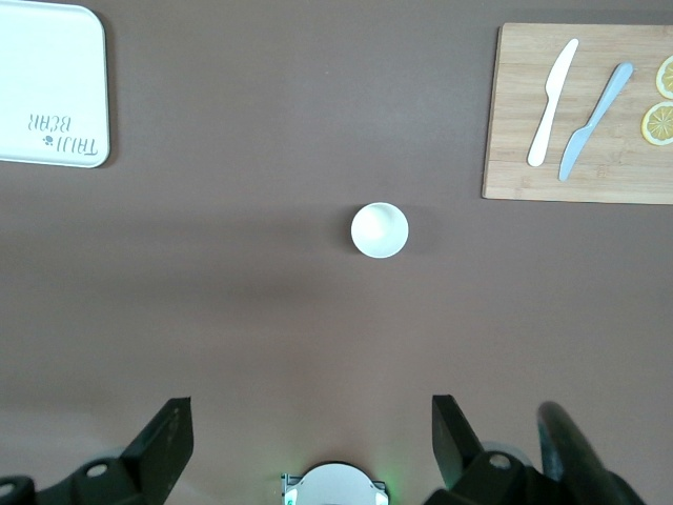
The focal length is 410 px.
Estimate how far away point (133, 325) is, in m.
0.68
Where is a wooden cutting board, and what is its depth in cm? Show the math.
Pixel: (620, 168)
Edge pixels: (577, 201), (580, 25)
Span in pixels = √((580 − 577)² + (201 − 25)²) = 176 px
Physical span ≈ 24.2 cm
Distance from the camera = focal length × physical span ÷ span in pixels = 410 × 24.2 ÷ 176 = 56.4 cm
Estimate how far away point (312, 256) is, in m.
0.65
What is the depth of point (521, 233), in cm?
62.9
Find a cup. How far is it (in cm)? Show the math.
Pixel: (380, 228)
Edge pixels: (351, 230), (407, 230)
Span in pixels = 407 − 351 = 56 px
Physical span ≈ 7.7 cm
Distance from the camera = focal length × physical span ÷ span in pixels = 410 × 7.7 ÷ 56 = 56.4 cm
